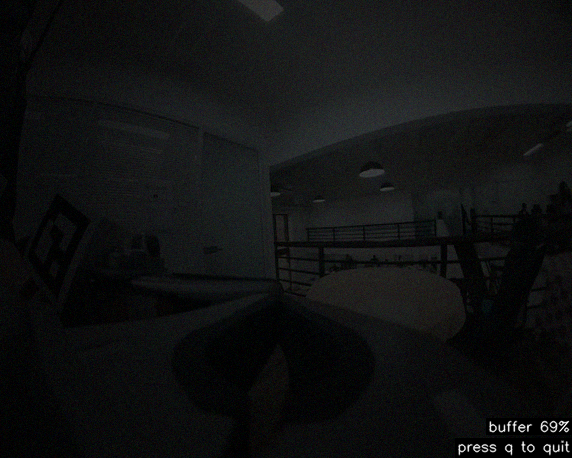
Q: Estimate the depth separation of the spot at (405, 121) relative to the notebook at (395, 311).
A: Close to 2.0 ft.
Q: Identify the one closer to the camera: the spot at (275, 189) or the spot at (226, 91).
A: The spot at (226, 91).
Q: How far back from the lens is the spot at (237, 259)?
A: 7.0 ft, roughly.
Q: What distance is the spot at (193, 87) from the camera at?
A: Looks like 4.8 ft.
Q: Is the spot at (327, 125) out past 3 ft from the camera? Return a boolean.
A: true
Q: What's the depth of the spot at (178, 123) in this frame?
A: Approximately 4.6 ft.
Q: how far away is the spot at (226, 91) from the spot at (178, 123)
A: That's roughly 3.3 ft.
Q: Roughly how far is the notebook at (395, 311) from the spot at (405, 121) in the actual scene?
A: 6.0 ft or so.
